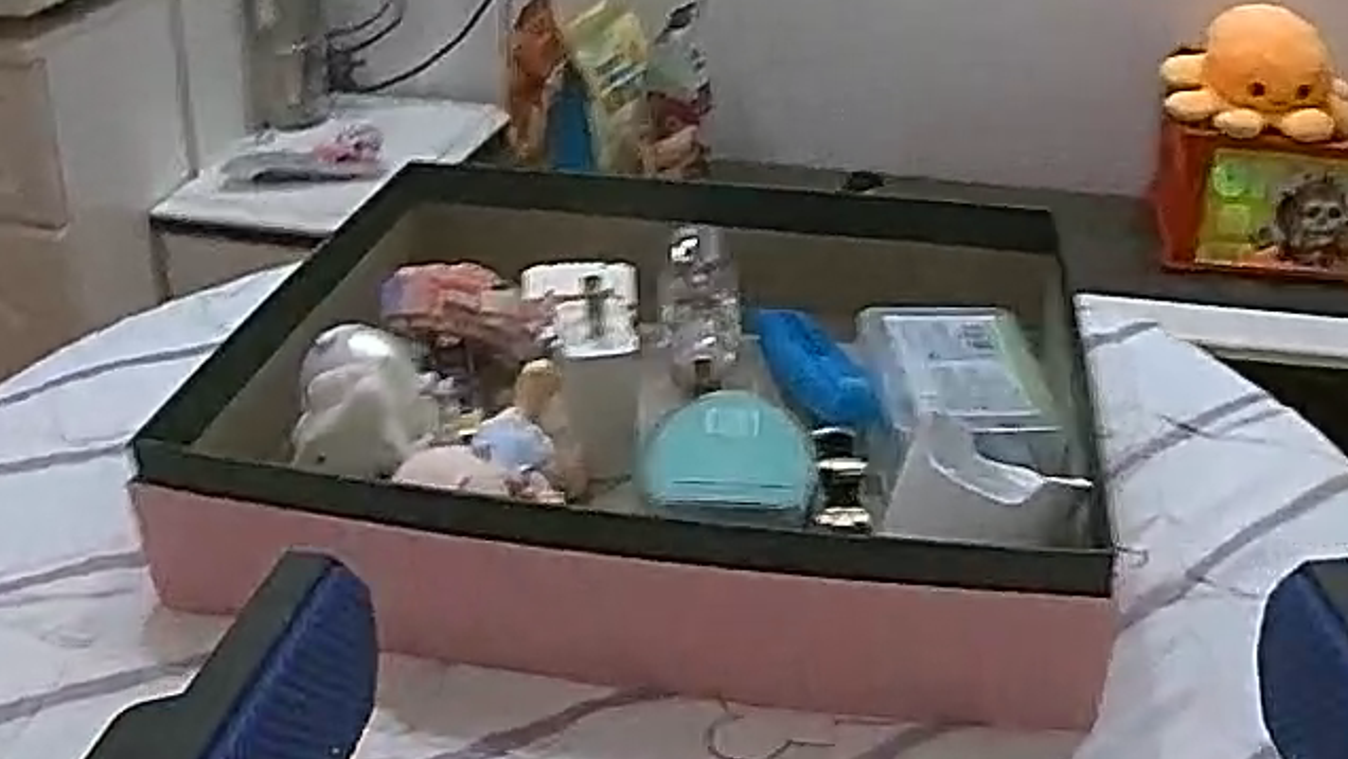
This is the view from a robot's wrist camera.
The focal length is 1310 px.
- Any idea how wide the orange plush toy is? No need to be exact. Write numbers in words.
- one hundred thirty-four millimetres
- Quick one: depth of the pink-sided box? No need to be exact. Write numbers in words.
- three hundred thirty-one millimetres
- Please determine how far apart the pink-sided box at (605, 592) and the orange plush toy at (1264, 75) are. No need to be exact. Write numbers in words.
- one thousand one hundred twelve millimetres
